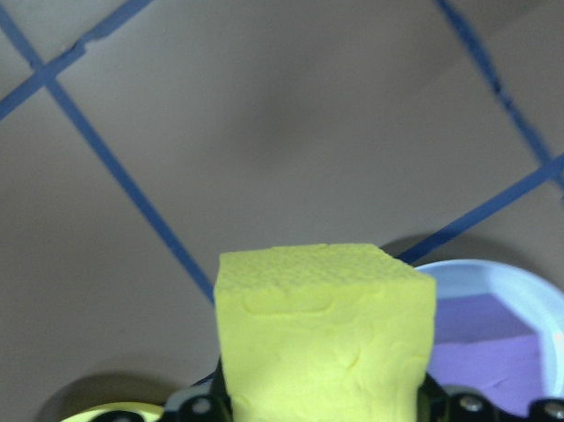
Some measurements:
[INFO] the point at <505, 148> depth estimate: 282 millimetres
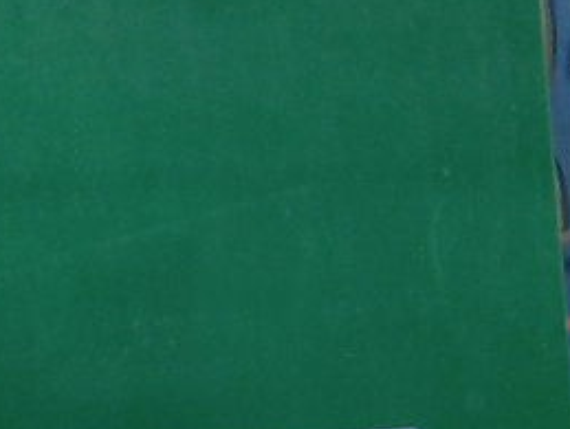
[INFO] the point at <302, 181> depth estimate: 175 millimetres
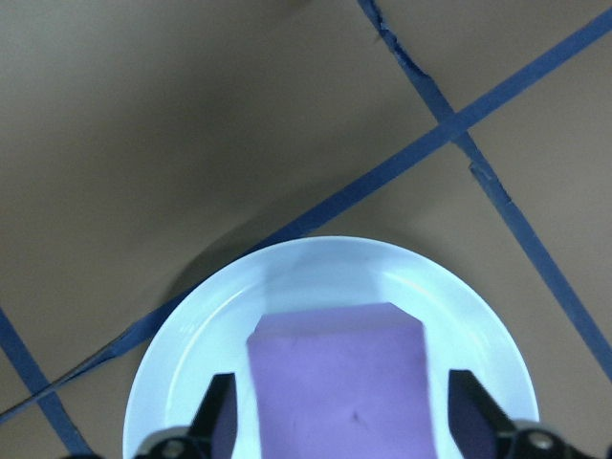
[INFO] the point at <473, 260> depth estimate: 230 millimetres
